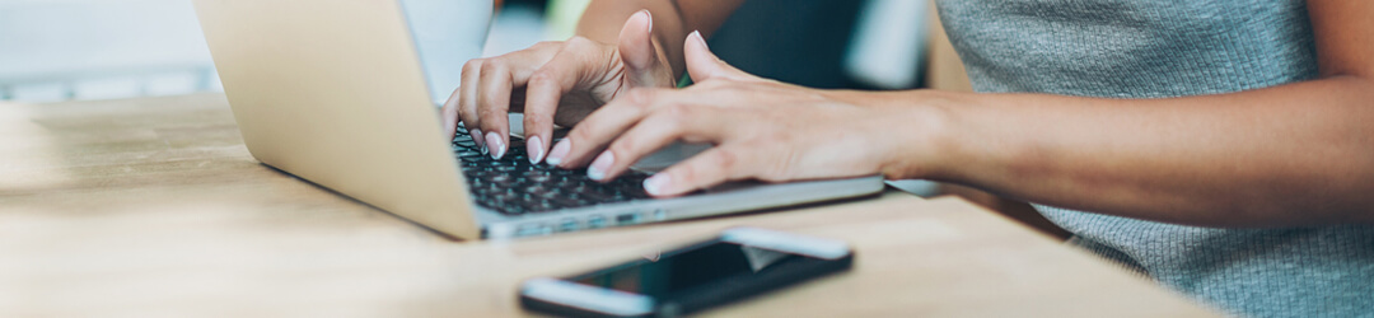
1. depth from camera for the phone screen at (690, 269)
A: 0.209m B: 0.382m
B
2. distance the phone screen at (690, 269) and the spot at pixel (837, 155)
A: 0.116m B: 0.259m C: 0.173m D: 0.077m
C
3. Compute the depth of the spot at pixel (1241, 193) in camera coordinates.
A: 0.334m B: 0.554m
B
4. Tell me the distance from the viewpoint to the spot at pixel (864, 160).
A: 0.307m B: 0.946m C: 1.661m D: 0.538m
D
